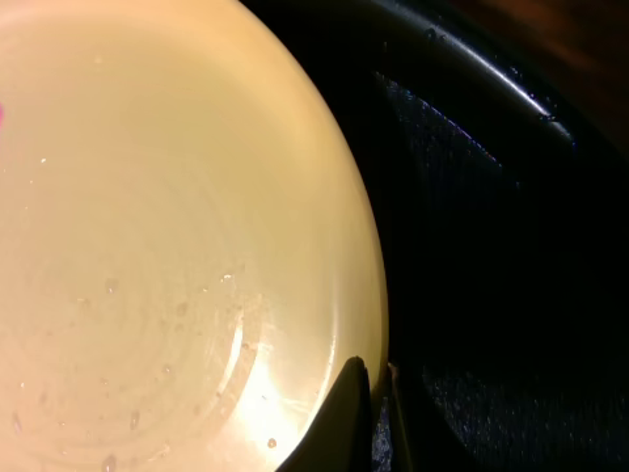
Q1. Is the claim 'the yellow plate at 168,302 is not on the right side of the photo' correct?
A1. yes

Q2. If you read the photo like a line of English text, does the glossy black round tray at 575,359 come before or after the middle?
A2. after

